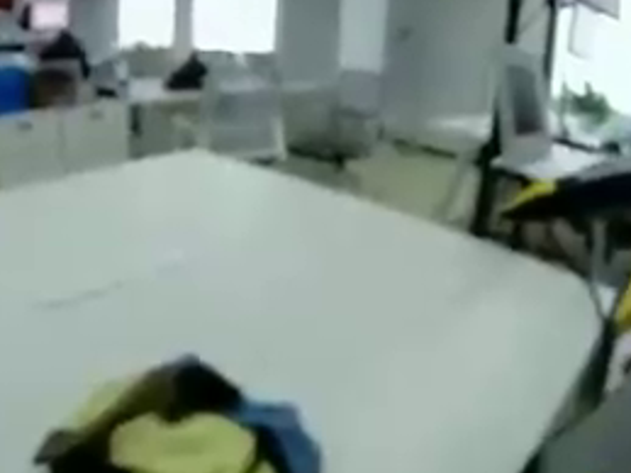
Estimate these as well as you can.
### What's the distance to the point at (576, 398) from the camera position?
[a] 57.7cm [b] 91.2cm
a

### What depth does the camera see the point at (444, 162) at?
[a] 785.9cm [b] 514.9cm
b

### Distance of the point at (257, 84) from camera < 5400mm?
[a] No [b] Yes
b

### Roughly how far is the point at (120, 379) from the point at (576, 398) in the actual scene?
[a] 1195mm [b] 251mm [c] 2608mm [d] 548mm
d

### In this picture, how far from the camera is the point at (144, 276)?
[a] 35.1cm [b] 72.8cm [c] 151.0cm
b

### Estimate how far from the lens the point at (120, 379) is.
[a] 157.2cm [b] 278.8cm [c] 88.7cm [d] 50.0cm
d

